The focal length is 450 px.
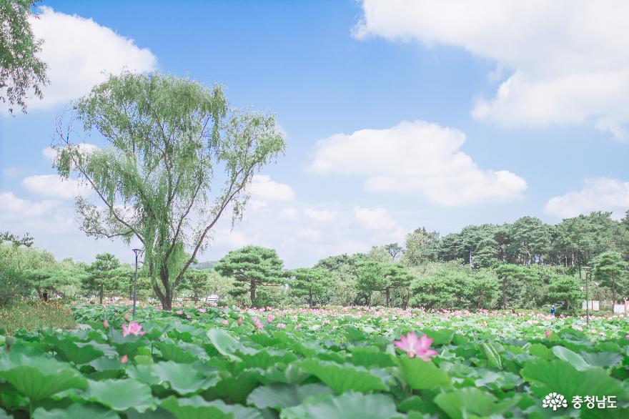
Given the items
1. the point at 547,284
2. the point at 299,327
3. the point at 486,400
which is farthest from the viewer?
the point at 547,284

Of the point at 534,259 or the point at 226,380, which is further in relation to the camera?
the point at 534,259

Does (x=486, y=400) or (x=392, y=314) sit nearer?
(x=486, y=400)

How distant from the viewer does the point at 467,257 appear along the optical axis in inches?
2243

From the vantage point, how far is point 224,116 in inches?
560

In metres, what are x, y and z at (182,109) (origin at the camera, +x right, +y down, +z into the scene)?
(-3.99, -3.02, 13.65)

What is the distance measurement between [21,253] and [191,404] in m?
30.7

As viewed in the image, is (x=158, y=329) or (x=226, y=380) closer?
(x=226, y=380)

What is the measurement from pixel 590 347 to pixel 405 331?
1.42 metres

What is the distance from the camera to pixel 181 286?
2606 centimetres

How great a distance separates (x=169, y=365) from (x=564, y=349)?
1.58 m

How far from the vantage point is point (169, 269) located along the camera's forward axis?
45.0ft

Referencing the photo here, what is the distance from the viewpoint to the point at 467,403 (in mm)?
1025

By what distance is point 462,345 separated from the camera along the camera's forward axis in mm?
2457

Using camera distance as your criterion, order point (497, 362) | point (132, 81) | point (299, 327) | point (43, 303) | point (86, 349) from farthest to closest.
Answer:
point (43, 303) → point (132, 81) → point (299, 327) → point (497, 362) → point (86, 349)

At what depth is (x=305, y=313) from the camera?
55.1 ft

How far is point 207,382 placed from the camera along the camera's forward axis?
1253 millimetres

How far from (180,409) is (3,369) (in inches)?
23.2

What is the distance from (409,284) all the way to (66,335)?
2529cm

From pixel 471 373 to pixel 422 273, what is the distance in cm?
3836

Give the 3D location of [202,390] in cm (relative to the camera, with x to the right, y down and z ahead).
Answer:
(-30, 49, 123)

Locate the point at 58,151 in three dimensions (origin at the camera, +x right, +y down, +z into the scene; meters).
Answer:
(-7.23, -1.65, 12.76)

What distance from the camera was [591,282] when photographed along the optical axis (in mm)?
31500
